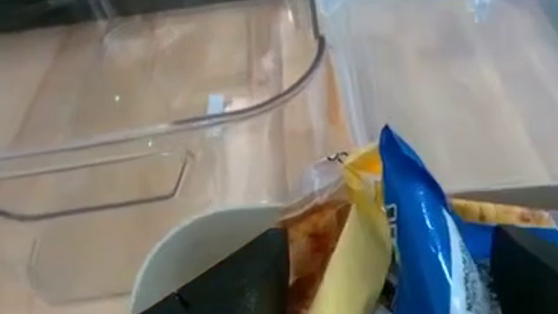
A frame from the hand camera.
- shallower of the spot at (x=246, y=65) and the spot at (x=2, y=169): The spot at (x=2, y=169).
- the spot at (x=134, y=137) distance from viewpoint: 14.8 cm.
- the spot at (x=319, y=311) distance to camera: 8.8 cm.
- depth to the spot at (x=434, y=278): 7.9 cm.
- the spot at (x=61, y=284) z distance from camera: 24.5 cm.
